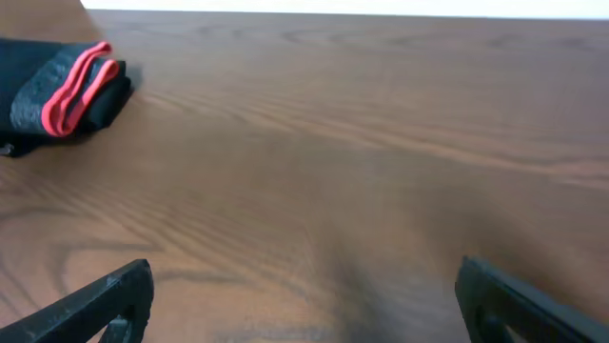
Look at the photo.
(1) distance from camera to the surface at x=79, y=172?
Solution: 36.8 cm
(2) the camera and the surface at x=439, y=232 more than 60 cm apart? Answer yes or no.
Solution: No
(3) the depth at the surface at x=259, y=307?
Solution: 22.9 cm
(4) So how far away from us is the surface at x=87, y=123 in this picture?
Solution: 41.5 cm
